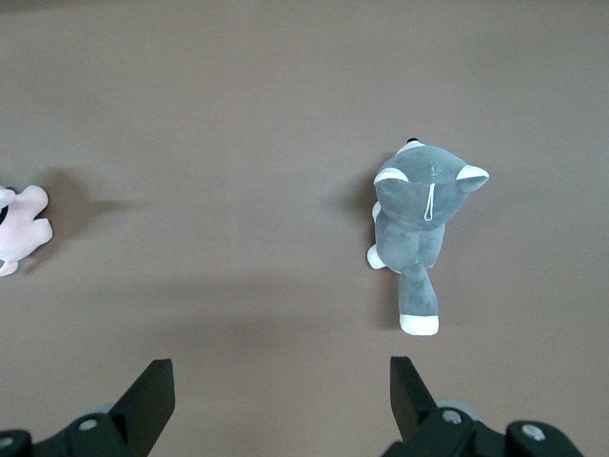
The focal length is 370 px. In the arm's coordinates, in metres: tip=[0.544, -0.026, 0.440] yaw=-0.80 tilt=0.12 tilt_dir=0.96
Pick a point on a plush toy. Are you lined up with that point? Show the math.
Plush toy: at (423, 183)
Spot straight below the gripper: (303, 266)
Gap right in the picture ≈ 0.151 m
Gap up in the picture ≈ 0.114 m
Picture right, in the arm's axes = (cos(yaw), sin(yaw)) = (cos(-0.80), sin(-0.80)) = (0.697, -0.717)
Picture up, in the arm's axes = (-sin(yaw), cos(yaw)) = (0.717, 0.697)
Move = gap right × picture right + gap up × picture up = 0.151 × (0.697, -0.717) + 0.114 × (0.717, 0.697) = (0.187, -0.029) m
Target = tip + move = (0.544, -0.026) + (0.187, -0.029) = (0.731, -0.055) m
Distance to move = √(0.187² + (-0.029)²) = 0.189 m
Lined up (within 0.02 m)? 0.189 ≥ 0.02, so no
